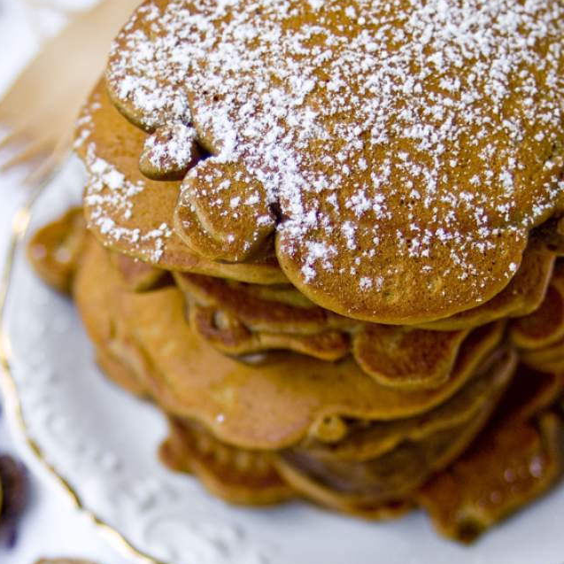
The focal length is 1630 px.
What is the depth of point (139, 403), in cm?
44.8
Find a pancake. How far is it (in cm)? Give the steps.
Pixel: (239, 384)
Endpoints: (87, 327), (440, 403)
Apparent span = sqrt((440 - 87)^2 + (403 - 327)^2) = 361 px
Real span ≈ 8.9 cm
Distance from the camera = focal length * real span / apparent span = 1630 * 8.9 / 361 = 40.2 cm
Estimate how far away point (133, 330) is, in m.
0.417
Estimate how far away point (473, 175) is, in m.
0.344
